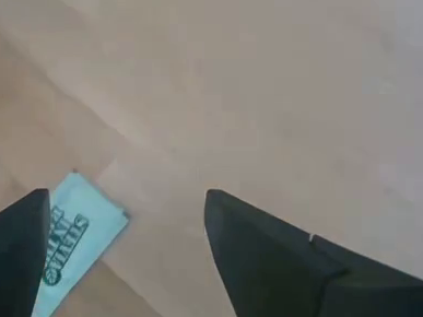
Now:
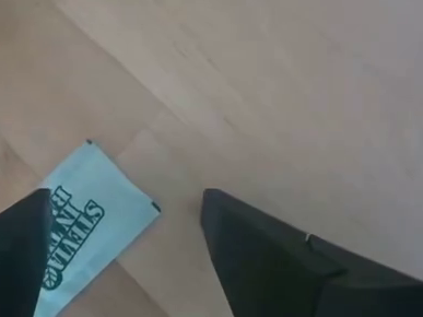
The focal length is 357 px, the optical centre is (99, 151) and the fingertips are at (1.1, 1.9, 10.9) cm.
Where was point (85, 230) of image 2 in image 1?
[76, 237]
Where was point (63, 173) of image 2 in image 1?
[57, 195]
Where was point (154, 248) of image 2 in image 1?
[127, 247]
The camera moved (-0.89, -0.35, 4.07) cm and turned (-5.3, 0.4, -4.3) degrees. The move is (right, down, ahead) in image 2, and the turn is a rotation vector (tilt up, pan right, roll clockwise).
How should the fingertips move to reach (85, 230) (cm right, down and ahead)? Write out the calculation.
In image 1: (76, 237)
Lens distortion: small
Without the rotation = (76, 237) rotated by (5.3, -0.4, 4.3) degrees = (69, 201)
Shift in y = 201 - 230 = -29 px
Pixels from centre = 201 - 151 = 50 px
Depth = (focal length * move down - pixels from centre * move ahead) / shift = (357 * (-0.35) - 50 * 4.07) / (-29) = (-124.95 - 203.5) / (-29) = -328.45 / (-29) = 11.3 cm
Right of the camera = (x - centre x) * depth / focal length = (85 - 99) * 11.3 / 357 = -0.4 cm
Down from the camera = (y - centre y) * depth / focal length = (230 - 151) * 11.3 / 357 = 2.5 cm
Offset = (right, down, depth) - fingertips = (-0.4, 2.5, 11.3) - (1.1, 1.9, 10.9) = (-1.5, 0.6, 0.4) cm
If I closed now, would that point be between the fingertips? yes
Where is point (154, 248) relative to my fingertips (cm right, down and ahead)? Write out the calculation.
In image 1: (127, 247)
Lens distortion: small
Without the rotation = (127, 247) rotated by (5.3, -0.4, 4.3) degrees = (118, 214)
Shift in x = 118 - 154 = -36 px
Pixels from centre = 118 - 99 = 19 px
Depth = (focal length * move right - pixels from centre * move ahead) / shift = (357 * (-0.89) - 19 * 4.07) / (-36) = (-317.73 - 77.33) / (-36) = -395.06 / (-36) = 11.0 cm
Right of the camera = (x - centre x) * depth / focal length = (154 - 99) * 11.0 / 357 = 1.7 cm
Down from the camera = (y - centre y) * depth / focal length = (248 - 151) * 11.0 / 357 = 3.0 cm
Offset = (right, down, depth) - fingertips = (1.7, 3.0, 11.0) - (1.1, 1.9, 10.9) = (0.6, 1.1, 0.1) cm
If I closed now, would that point be between the fingertips? maybe
